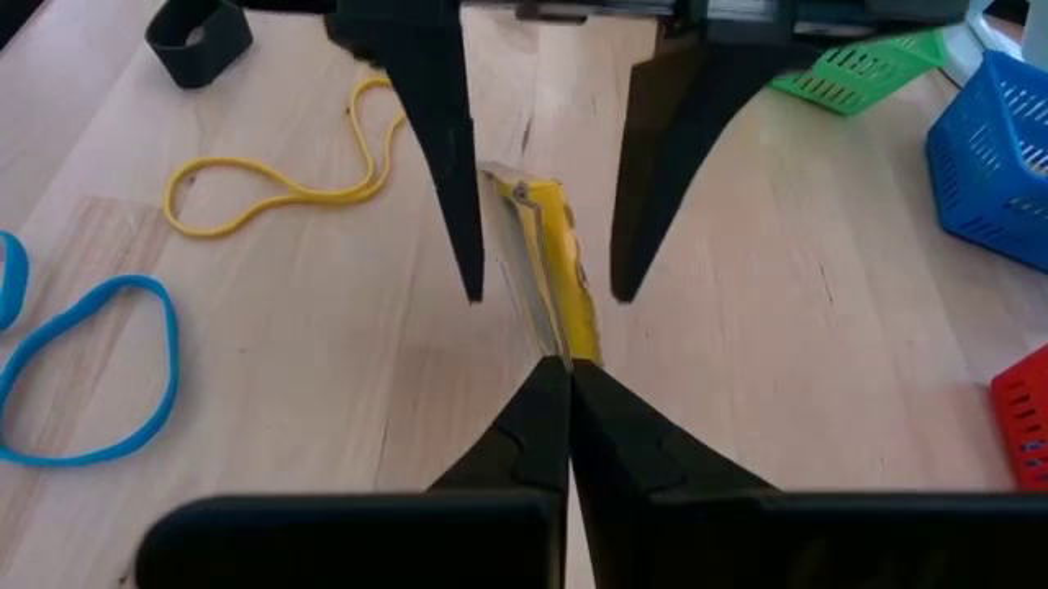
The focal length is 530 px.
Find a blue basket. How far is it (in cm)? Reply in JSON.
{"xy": [988, 136], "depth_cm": 29.7}
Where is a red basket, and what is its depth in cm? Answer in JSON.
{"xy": [1020, 385], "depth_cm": 24.8}
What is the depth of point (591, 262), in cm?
24.6
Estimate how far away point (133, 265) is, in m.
0.197
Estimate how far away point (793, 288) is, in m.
0.269
